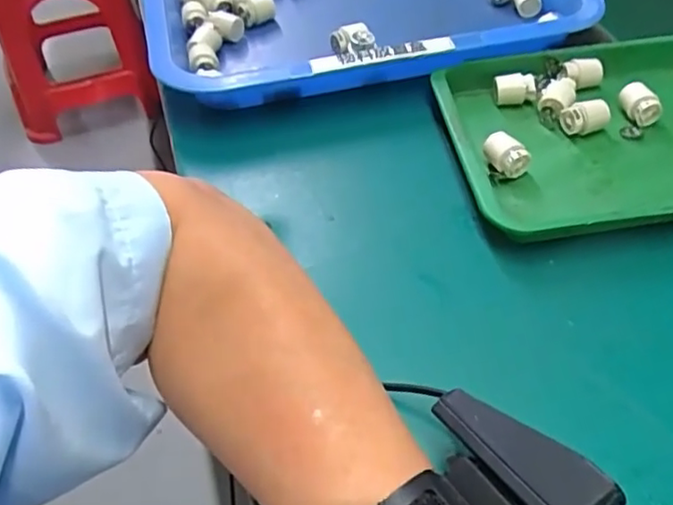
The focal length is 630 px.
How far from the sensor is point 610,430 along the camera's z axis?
0.937 feet

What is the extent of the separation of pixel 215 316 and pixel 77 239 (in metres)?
0.059

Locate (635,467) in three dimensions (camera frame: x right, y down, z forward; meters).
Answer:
(0.129, 0.092, 0.275)

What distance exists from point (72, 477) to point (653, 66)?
1.452 feet

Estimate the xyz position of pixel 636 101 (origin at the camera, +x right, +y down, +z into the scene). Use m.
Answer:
(0.201, -0.101, 0.403)

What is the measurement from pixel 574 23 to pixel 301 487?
1.213 feet

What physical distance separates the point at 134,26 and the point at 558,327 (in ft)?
4.602

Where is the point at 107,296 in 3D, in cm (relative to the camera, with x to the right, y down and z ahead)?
(-8.5, 1.5, 24.3)

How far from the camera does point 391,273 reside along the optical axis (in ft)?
1.144

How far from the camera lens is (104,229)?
0.247 m

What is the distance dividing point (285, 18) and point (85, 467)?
410mm

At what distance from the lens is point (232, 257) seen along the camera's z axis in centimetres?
26.4

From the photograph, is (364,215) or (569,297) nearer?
(569,297)

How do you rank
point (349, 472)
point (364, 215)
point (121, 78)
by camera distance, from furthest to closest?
point (121, 78)
point (364, 215)
point (349, 472)

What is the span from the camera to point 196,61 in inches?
17.93

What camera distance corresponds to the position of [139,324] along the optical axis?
0.856 feet

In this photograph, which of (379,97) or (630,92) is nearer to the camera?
(630,92)

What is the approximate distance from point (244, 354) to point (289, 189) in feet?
0.558

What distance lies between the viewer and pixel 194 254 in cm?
26.4

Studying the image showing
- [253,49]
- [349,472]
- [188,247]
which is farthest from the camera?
[253,49]

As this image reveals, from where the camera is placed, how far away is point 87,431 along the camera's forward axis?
0.245m

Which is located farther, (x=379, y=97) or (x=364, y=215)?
(x=379, y=97)

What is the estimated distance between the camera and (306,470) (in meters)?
0.228
